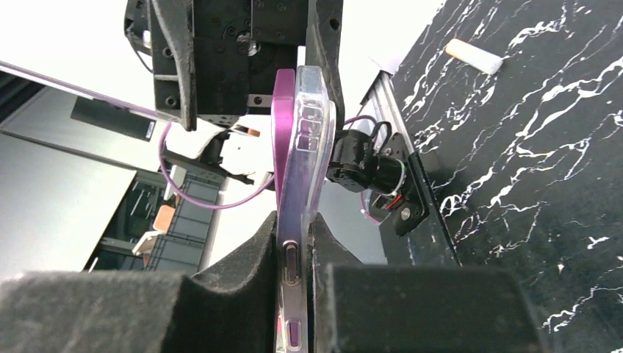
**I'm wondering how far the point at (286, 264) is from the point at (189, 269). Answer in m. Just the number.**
2.416

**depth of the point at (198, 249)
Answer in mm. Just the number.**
2379

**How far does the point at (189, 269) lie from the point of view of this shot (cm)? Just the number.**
227.7

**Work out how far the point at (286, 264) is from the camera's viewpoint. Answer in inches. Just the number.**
4.2

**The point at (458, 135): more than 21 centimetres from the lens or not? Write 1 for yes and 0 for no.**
1

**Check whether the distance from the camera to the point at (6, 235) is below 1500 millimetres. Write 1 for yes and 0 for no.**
0

